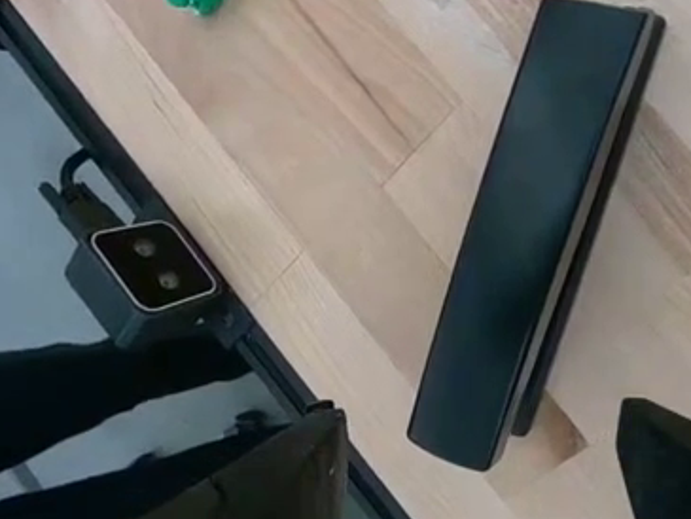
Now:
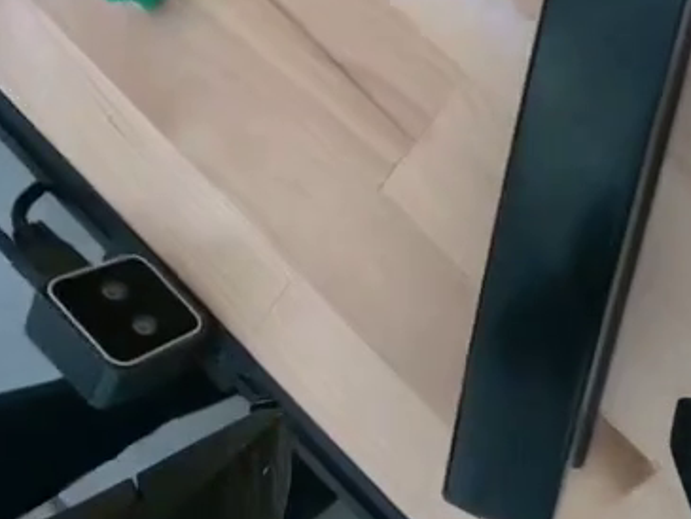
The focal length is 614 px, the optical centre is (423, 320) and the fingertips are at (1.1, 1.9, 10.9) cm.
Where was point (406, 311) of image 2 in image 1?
[390, 291]
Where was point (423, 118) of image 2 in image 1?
[423, 132]
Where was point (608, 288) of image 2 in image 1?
[551, 283]
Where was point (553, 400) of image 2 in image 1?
[500, 363]
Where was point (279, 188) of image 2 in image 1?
[295, 176]
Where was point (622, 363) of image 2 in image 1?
[565, 352]
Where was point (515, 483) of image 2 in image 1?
[464, 428]
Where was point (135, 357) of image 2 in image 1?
[159, 305]
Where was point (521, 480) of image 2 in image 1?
[469, 425]
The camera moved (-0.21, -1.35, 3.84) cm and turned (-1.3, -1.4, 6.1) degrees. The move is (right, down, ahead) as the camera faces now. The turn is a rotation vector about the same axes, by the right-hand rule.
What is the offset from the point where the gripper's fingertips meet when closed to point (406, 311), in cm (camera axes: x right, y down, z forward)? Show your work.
Same point in image 1: (390, 291)
Lens distortion: small
Corrected for the turn = (390, 291) rotated by (1.3, 1.4, -6.1) degrees = (401, 280)
Disparity in y = 280 - 311 = -31 px
Pixels from centre = 280 - 320 = -40 px
Depth = (focal length * move down - pixels from centre * move ahead) / disparity = (614 * (-1.35) - (-40) * 3.84) / (-31) = (-828.9 - (-153.6)) / (-31) = -675.3 / (-31) = 21.8 cm
Right of the camera = (x - centre x) * depth / focal length = (406 - 423) * 21.8 / 614 = -0.6 cm
Down from the camera = (y - centre y) * depth / focal length = (311 - 320) * 21.8 / 614 = -0.3 cm
Offset = (right, down, depth) - fingertips = (-0.6, -0.3, 21.8) - (1.1, 1.9, 10.9) = (-1.7, -2.2, 10.9) cm
Would the fingertips close on that exact spot? no
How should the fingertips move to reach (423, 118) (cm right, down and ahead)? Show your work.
Same point in image 1: (423, 132)
Lens distortion: small
Corrected for the turn = (423, 132) rotated by (1.3, 1.4, -6.1) degrees = (417, 117)
Disparity in x = 417 - 423 = -6 px, too small to triangulate
Depth by eye ≈ 19.4 cm
Right of the camera = (x - centre x) * depth / focal length = (423 - 423) * 19.4 / 614 = 0.0 cm
Down from the camera = (y - centre y) * depth / focal length = (118 - 320) * 19.4 / 614 = -6.4 cm
Offset = (right, down, depth) - fingertips = (0.0, -6.4, 19.4) - (1.1, 1.9, 10.9) = (-1.1, -8.3, 8.5) cm
Would the fingertips close on that exact spot? no
